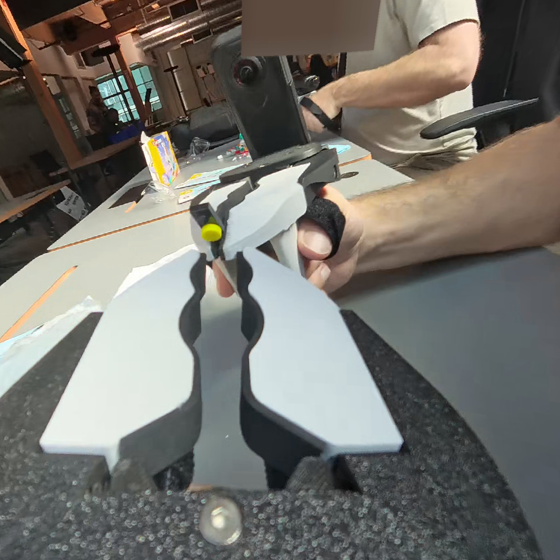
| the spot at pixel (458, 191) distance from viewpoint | 324mm. |
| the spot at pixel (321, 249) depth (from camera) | 195mm. |
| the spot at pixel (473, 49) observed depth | 742mm. |
